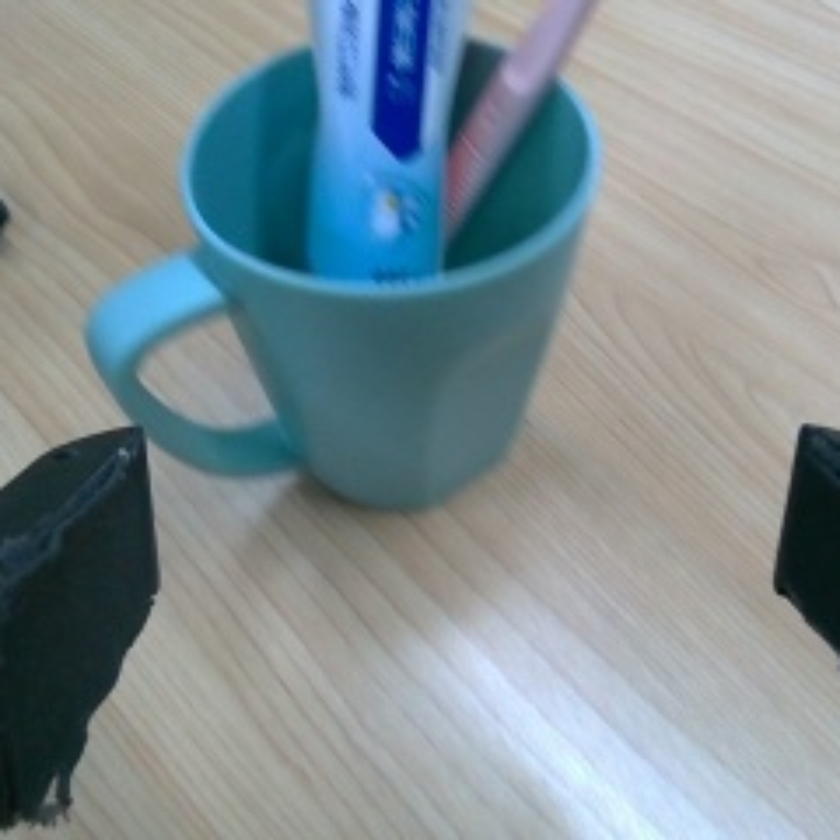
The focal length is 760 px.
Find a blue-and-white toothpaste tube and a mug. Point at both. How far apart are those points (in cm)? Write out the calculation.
Blue-and-white toothpaste tube: at (390, 43), depth ≈ 14.9 cm
Mug: at (393, 362), depth ≈ 15.7 cm
Gap across the image ≈ 6.2 cm
Depth gap = 15.7 - 14.9 = 0.8 cm
Distance = sqrt(gap across the image^2 + depth gap^2) = sqrt(6.2^2 + 0.8^2) = 6.3 cm
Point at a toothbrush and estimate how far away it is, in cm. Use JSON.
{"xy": [523, 78], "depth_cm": 16.7}
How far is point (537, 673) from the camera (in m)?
0.20
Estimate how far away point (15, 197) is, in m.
0.31
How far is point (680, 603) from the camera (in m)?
0.20
